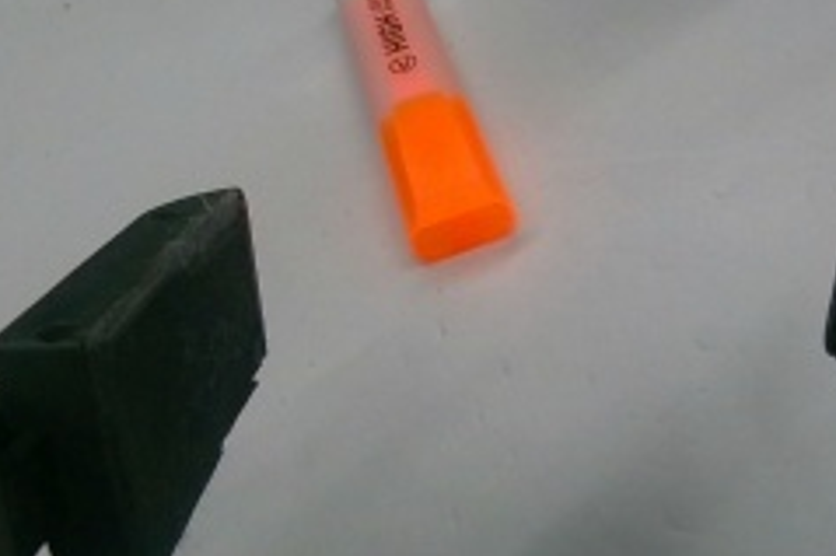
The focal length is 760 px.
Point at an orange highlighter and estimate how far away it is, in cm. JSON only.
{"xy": [452, 194], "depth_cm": 16.8}
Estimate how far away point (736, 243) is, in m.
0.161
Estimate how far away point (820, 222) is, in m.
0.160
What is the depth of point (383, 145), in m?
0.185
